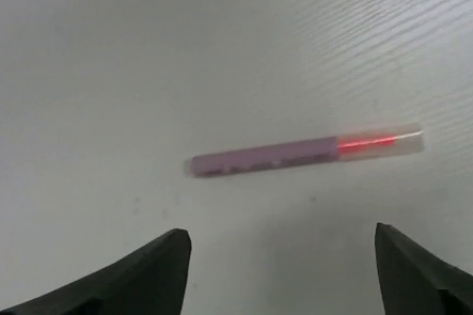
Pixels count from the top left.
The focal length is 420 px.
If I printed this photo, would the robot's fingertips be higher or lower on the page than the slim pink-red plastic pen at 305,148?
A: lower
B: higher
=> A: lower
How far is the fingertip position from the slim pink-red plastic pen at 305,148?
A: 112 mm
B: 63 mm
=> B: 63 mm
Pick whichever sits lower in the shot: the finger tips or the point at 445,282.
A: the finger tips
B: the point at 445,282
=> B: the point at 445,282
